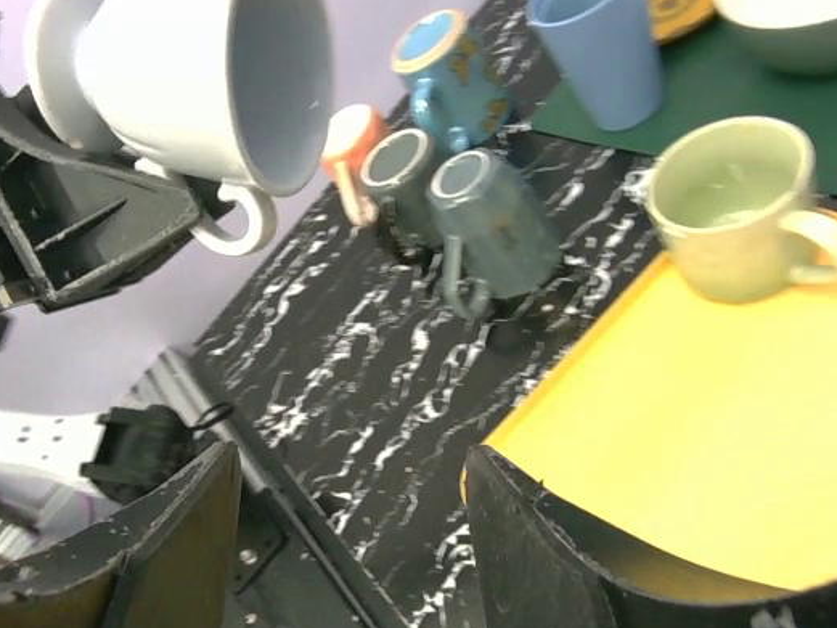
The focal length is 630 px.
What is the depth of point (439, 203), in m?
0.49
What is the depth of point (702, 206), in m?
0.42
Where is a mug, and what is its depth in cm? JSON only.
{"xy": [203, 79], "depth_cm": 20.4}
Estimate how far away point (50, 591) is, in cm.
6.5
